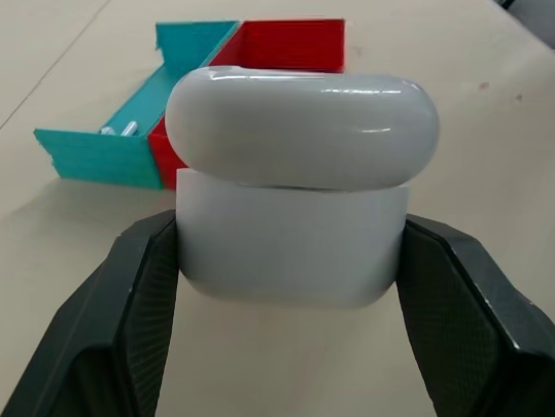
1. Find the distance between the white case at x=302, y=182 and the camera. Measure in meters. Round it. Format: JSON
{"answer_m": 0.08}
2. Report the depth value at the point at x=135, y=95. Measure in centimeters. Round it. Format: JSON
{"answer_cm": 32}
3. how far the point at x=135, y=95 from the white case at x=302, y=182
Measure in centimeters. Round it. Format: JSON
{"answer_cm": 28}
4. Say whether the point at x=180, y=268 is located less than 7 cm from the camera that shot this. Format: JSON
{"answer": false}
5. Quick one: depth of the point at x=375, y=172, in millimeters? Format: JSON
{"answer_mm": 79}
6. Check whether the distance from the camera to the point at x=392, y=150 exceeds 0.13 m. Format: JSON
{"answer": false}
